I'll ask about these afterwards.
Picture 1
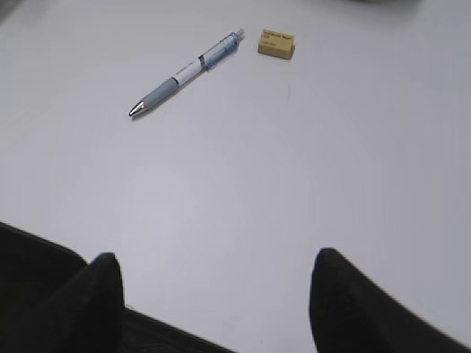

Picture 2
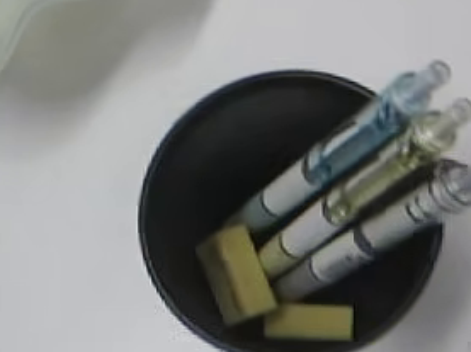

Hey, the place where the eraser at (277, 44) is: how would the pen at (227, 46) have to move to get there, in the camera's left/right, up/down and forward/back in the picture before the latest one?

4.8 cm right, 0.1 cm up, 0.1 cm back

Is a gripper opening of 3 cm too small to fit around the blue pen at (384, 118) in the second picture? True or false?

false

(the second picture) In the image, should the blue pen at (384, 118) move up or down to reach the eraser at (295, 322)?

down

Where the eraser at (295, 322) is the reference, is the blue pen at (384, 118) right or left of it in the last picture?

right

